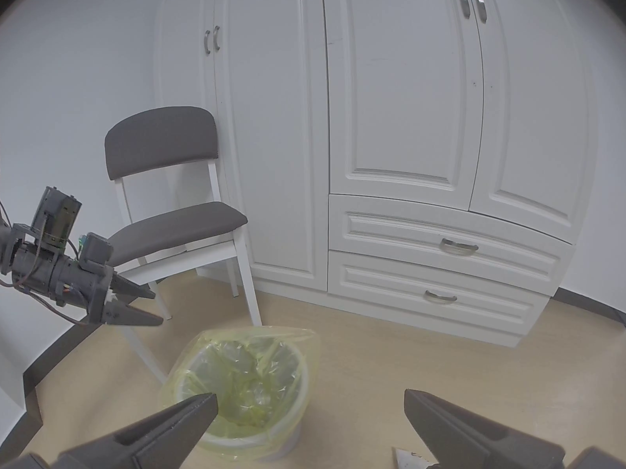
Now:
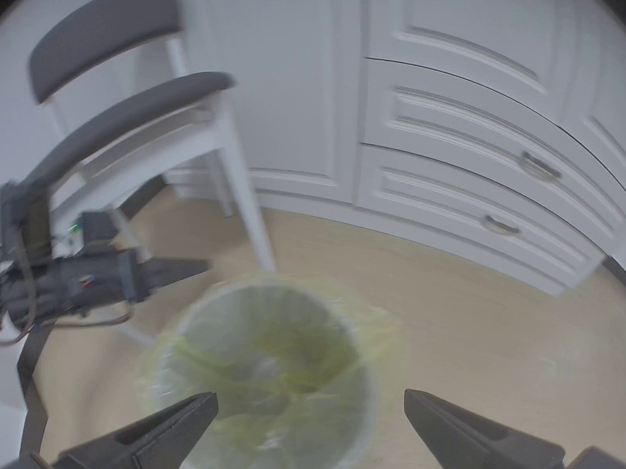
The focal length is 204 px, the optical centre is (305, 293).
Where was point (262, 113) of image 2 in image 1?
[265, 226]
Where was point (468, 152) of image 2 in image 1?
[401, 249]
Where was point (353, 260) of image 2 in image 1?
[325, 333]
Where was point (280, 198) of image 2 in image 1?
[276, 286]
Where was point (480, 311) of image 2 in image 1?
[431, 369]
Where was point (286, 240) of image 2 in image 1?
[277, 317]
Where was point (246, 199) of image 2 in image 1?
[248, 285]
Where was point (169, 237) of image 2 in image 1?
[187, 304]
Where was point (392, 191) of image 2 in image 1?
[353, 281]
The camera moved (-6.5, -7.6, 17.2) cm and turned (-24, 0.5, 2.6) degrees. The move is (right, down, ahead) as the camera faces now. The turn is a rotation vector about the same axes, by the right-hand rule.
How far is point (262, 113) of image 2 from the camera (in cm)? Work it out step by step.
In image 1: (265, 226)
Lens distortion: too large to triangulate
Depth by eye ≈ 39.6 cm
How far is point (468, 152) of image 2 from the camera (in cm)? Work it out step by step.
In image 1: (401, 249)
Lens distortion: too large to triangulate
Depth by eye ≈ 30.0 cm
